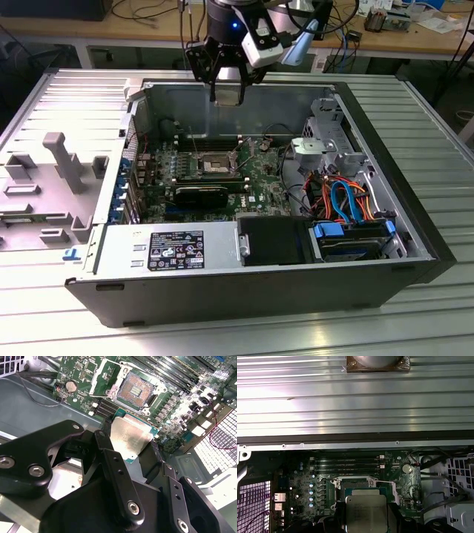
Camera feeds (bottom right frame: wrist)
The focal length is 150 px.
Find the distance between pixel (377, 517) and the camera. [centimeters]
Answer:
14.9cm
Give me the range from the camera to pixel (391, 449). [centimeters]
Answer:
31.9cm
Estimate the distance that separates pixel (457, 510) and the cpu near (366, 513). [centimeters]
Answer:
16.9cm
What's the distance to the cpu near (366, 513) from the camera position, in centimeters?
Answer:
14.9cm
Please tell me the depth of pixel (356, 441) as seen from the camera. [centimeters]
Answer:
17.7cm
